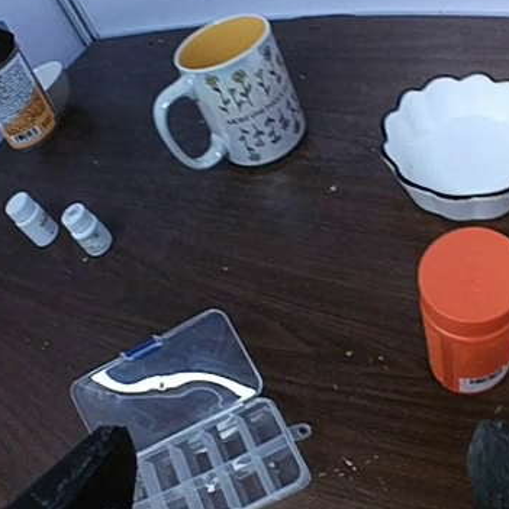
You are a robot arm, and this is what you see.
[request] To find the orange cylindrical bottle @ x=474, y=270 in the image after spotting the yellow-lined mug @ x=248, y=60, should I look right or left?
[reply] right
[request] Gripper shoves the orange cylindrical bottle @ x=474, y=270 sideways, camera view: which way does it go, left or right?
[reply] right
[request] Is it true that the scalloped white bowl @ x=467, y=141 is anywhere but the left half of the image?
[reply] yes
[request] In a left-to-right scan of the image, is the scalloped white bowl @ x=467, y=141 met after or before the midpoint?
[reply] after
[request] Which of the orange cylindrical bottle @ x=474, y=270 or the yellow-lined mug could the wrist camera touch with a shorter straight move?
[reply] the orange cylindrical bottle
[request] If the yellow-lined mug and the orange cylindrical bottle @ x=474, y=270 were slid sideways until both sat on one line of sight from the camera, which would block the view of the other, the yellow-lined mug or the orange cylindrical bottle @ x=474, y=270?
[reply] the orange cylindrical bottle
